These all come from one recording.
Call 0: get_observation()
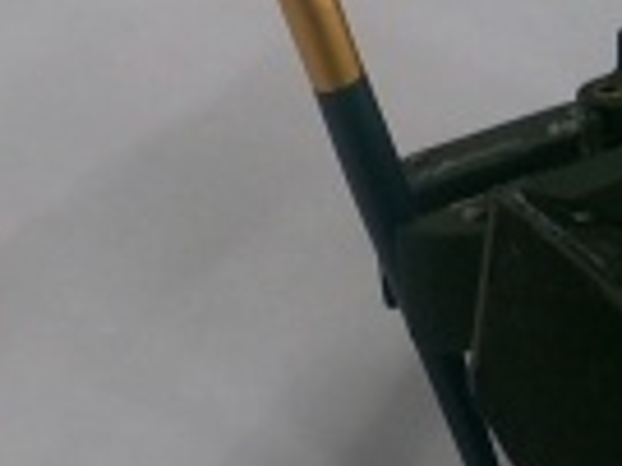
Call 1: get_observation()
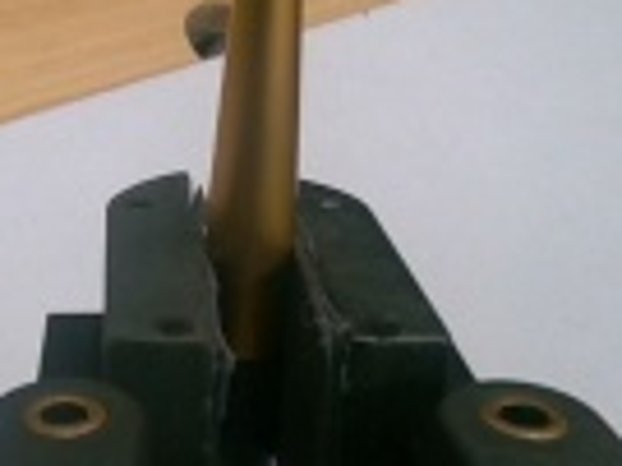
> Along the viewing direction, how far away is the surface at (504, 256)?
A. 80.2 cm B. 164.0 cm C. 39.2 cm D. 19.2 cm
C
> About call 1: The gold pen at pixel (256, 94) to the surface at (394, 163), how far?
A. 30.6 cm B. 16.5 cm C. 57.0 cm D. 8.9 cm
A
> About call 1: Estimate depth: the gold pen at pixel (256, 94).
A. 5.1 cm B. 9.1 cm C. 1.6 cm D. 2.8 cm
B
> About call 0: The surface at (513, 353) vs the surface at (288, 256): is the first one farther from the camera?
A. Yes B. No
B
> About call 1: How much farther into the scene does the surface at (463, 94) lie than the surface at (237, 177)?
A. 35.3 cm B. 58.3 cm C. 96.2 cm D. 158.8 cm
A
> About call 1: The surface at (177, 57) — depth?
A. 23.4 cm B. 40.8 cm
B
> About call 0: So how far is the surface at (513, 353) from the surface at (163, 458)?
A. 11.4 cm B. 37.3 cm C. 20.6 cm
A
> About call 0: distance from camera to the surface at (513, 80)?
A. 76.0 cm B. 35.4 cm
B
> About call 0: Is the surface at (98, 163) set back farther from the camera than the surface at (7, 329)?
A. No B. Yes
B
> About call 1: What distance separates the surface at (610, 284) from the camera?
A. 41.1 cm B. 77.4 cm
A
